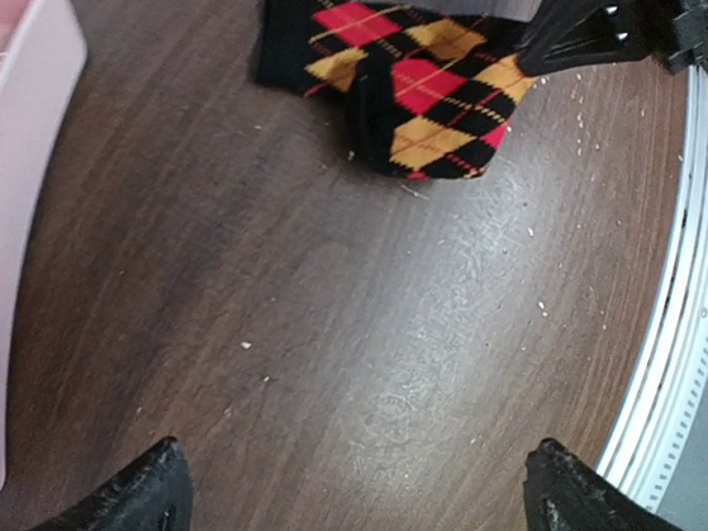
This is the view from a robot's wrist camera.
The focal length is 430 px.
Quick one: gripper-relative move to the pink tray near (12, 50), all three components?
a. left 14.0 cm / up 10.9 cm / forward 7.9 cm b. right 14.0 cm / up 10.9 cm / forward 7.9 cm c. right 14.0 cm / down 10.9 cm / forward 7.9 cm d. left 14.0 cm / down 10.9 cm / forward 7.9 cm
a
What lateral and vertical jog brings the TCP onto the line toward the sock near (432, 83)?
a. left 4.3 cm / up 7.8 cm b. right 4.3 cm / up 7.8 cm c. left 4.3 cm / down 7.8 cm d. right 4.3 cm / down 7.8 cm
b
In the direction the gripper is pointing, how far off is the sock?
a. 5.8 cm b. 19.0 cm c. 10.5 cm
b
